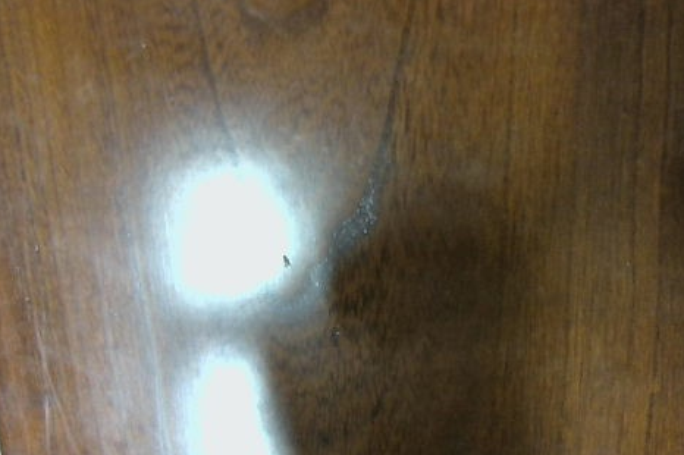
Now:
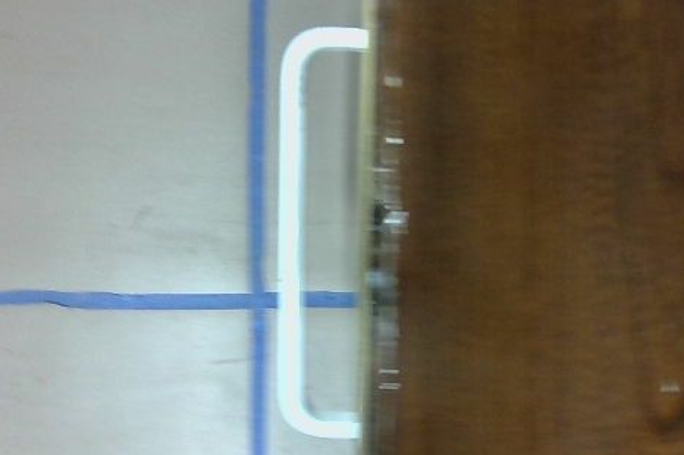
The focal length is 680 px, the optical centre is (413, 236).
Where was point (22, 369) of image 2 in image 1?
out of view
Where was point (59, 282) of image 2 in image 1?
out of view
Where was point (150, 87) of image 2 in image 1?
out of view
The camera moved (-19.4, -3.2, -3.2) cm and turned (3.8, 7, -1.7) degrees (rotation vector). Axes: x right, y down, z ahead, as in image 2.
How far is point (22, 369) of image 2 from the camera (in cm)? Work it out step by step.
In image 1: out of view, so can't triangulate
Estimated depth ≈ 41.6 cm
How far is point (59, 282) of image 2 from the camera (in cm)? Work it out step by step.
In image 1: out of view, so can't triangulate
Estimated depth ≈ 41.3 cm
